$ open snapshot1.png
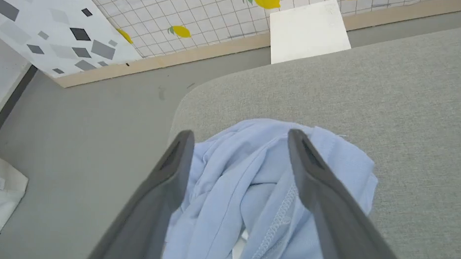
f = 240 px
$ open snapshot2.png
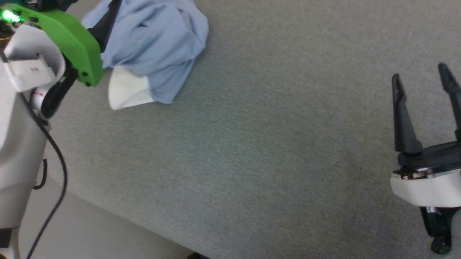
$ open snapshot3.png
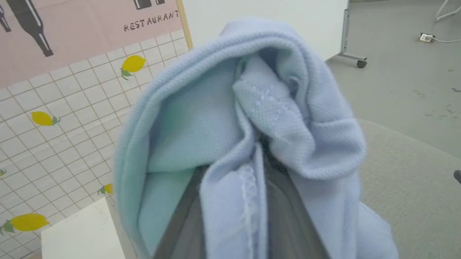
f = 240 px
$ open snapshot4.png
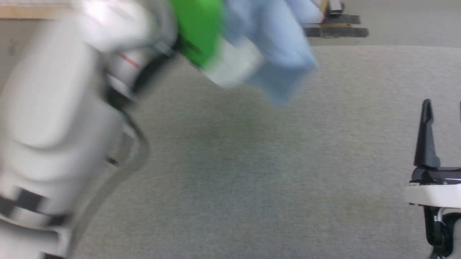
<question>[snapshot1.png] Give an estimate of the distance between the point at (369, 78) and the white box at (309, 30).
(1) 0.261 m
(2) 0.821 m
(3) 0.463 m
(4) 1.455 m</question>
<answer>3</answer>
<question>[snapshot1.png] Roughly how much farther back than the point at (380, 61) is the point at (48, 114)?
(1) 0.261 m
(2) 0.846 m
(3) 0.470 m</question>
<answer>2</answer>
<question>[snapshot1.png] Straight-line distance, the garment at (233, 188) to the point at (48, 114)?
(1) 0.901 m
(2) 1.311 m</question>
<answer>2</answer>
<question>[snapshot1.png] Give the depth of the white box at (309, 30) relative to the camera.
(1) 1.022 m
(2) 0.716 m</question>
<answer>2</answer>
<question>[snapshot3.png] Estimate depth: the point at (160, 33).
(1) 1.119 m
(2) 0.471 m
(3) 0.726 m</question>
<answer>3</answer>
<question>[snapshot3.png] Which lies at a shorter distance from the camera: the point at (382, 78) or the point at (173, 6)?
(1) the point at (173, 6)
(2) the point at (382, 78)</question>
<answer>1</answer>
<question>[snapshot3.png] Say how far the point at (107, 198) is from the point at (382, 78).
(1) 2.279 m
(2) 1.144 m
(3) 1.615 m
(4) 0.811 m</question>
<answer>3</answer>
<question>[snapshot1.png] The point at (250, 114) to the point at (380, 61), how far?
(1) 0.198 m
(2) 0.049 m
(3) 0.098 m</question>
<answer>1</answer>
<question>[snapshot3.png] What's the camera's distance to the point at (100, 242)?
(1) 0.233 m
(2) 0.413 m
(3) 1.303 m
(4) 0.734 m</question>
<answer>4</answer>
